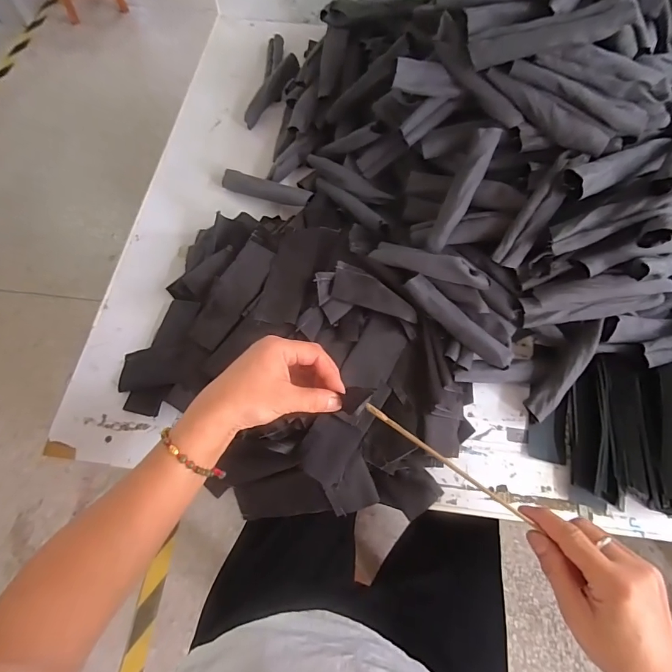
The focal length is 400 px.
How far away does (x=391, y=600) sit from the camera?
559 millimetres

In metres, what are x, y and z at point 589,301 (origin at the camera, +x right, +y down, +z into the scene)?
(0.289, -0.039, 0.457)

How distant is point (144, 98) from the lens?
1619 millimetres

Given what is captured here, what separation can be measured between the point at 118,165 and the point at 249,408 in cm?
168.9

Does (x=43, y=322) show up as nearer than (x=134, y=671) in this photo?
No

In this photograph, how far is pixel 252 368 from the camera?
33.8 cm

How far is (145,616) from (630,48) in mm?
1464

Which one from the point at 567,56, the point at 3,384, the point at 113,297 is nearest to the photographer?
the point at 567,56

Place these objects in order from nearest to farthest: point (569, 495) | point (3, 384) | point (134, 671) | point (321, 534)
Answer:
point (569, 495), point (321, 534), point (134, 671), point (3, 384)

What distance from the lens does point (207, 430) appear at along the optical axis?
32.3cm

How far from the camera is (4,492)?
1199mm

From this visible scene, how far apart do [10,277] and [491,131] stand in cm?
172.5

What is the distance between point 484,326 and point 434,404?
11.8 centimetres

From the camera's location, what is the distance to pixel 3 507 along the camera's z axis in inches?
47.29

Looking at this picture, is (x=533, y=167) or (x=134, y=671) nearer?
(x=533, y=167)

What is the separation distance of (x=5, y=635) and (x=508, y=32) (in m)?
0.68

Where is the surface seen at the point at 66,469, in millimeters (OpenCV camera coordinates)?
(-850, 421, 1261)

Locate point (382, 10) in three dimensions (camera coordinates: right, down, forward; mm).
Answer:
(70, -486, 597)

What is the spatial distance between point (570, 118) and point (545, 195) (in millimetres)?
80

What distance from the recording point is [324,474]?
0.44 m

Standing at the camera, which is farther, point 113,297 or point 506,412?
point 113,297

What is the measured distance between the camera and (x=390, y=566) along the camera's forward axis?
584 mm

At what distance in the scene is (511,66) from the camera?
429mm
